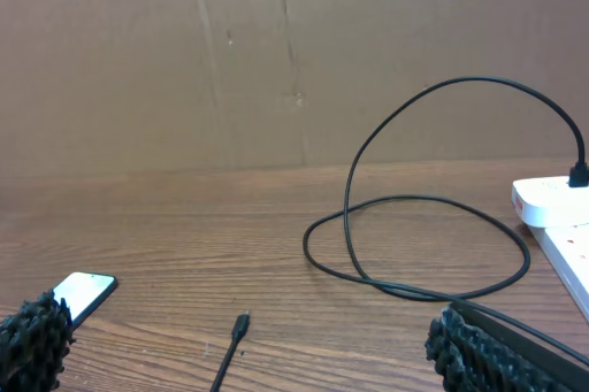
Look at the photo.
The forward distance from the fingertips along the gripper's pointing direction to the white socket strip located at (584, 243) is 202 millimeters.
Relative to the gripper, the white socket strip located at (584, 243) is on the right.
